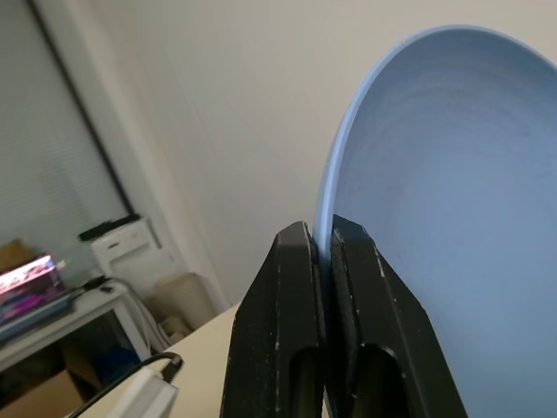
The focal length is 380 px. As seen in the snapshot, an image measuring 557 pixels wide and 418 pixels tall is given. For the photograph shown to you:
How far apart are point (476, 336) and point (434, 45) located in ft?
0.344

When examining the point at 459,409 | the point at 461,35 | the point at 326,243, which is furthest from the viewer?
the point at 461,35

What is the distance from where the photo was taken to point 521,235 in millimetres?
154

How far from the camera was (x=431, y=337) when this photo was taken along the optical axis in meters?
0.063

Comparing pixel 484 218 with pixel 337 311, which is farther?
pixel 484 218

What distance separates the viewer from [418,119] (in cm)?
13.5

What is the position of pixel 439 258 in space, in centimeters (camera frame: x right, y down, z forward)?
(5.8, 1.8, 13.3)

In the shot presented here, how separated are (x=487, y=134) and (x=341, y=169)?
0.081m

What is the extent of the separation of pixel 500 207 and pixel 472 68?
57mm

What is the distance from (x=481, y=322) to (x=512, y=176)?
0.212 feet

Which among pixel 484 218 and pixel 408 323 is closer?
pixel 408 323

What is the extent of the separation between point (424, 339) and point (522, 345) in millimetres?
108

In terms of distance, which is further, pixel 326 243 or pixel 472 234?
pixel 472 234

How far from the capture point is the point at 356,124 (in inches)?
4.58

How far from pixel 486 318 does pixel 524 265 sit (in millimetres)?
32

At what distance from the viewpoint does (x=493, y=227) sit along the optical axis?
14.8cm

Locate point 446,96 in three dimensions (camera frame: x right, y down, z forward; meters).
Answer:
(0.064, -0.043, 0.142)

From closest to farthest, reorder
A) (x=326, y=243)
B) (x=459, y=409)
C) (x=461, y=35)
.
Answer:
(x=459, y=409) < (x=326, y=243) < (x=461, y=35)

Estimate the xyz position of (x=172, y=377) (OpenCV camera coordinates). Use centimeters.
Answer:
(-7.6, 12.2, 26.9)

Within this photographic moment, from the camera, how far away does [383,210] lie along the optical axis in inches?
4.96

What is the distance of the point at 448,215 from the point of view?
139mm

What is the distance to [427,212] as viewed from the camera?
13.5 centimetres

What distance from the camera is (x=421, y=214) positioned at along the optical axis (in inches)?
5.25
